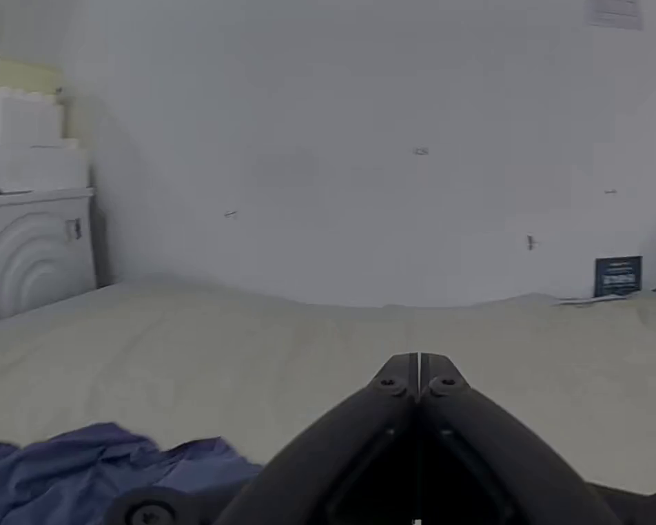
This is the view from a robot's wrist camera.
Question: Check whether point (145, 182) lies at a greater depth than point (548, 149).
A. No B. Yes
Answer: B

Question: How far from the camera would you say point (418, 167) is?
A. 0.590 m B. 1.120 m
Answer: B

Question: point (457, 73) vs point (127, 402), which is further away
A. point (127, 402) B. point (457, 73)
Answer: B

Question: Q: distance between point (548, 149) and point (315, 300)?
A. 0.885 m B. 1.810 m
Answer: A

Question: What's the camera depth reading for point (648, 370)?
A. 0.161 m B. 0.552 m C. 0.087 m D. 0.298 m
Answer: B

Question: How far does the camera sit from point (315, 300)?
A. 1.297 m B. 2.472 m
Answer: A

